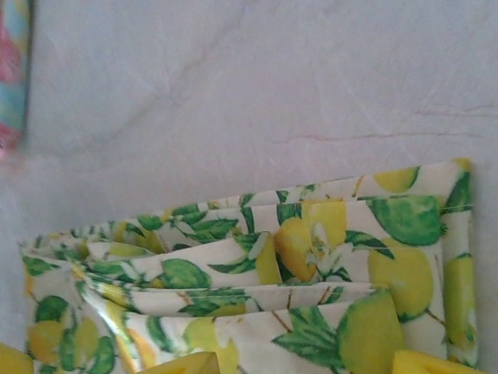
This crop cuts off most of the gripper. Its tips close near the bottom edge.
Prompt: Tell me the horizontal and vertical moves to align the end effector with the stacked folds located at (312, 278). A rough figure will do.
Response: Right: 3 millimeters, up: 9 millimeters.

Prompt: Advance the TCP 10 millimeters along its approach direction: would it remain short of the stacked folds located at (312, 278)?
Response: Yes.

